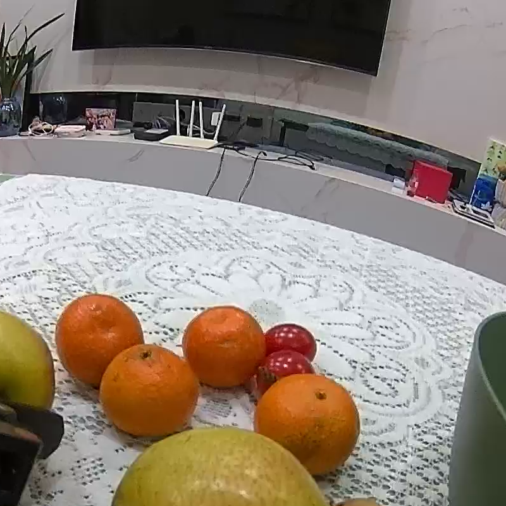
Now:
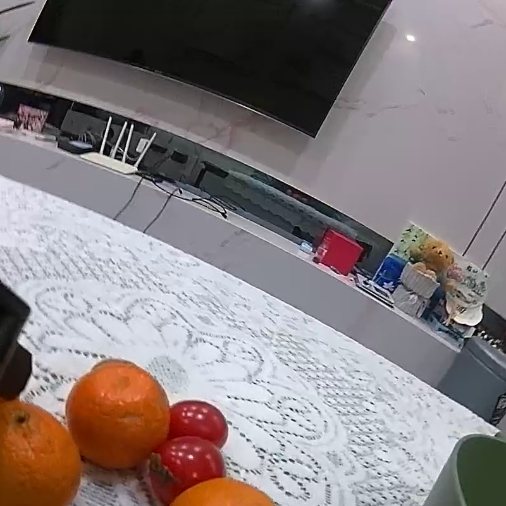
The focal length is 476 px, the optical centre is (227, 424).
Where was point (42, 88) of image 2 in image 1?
[102, 88]
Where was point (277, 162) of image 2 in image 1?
[349, 106]
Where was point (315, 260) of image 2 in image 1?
[409, 193]
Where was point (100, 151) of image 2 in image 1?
[177, 133]
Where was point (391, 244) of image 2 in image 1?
[479, 164]
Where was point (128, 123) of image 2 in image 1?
[195, 100]
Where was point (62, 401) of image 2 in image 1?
[180, 346]
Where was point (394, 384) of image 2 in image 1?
[485, 295]
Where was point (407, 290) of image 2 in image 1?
[504, 208]
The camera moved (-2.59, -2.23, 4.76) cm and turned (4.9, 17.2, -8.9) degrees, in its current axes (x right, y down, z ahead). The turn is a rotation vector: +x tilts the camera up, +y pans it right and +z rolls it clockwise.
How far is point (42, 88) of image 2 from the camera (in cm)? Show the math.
Match in image 1: (102, 88)
Lens distortion: too large to triangulate
Depth ≈ 146.6 cm
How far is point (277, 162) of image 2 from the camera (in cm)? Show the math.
Match in image 1: (349, 106)
Lens distortion: too large to triangulate
Depth ≈ 152.6 cm
